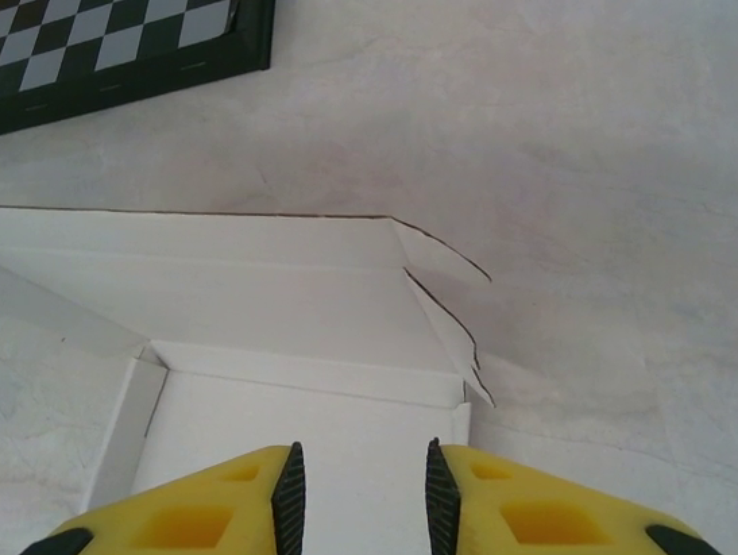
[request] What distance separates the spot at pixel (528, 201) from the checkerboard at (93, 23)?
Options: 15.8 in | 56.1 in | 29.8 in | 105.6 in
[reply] 15.8 in
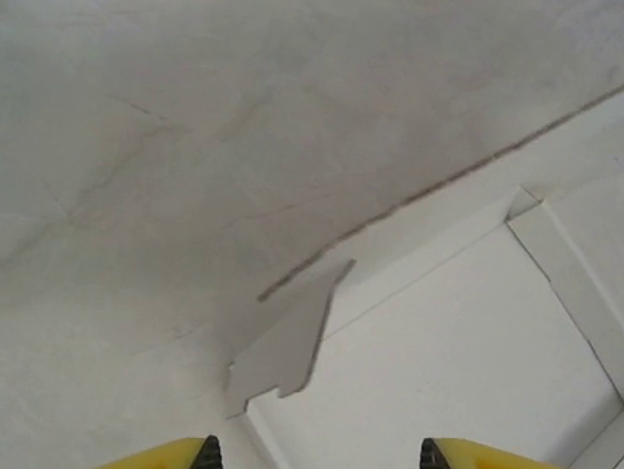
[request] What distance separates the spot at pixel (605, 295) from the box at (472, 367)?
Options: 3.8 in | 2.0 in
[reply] 3.8 in
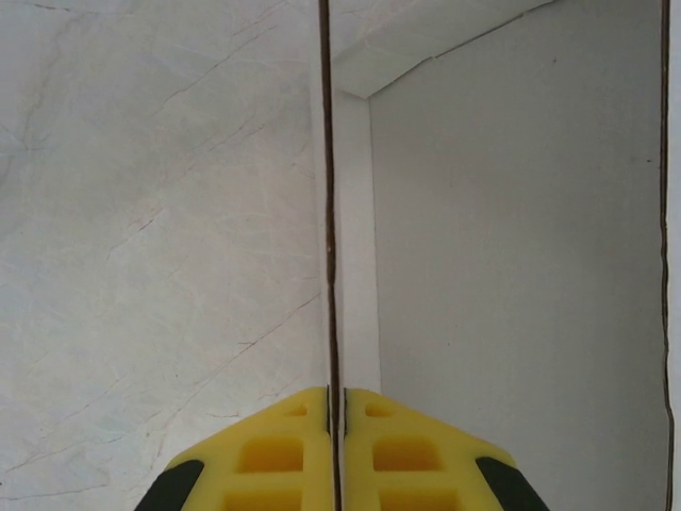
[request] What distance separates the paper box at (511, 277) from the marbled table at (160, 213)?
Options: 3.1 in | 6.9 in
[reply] 6.9 in
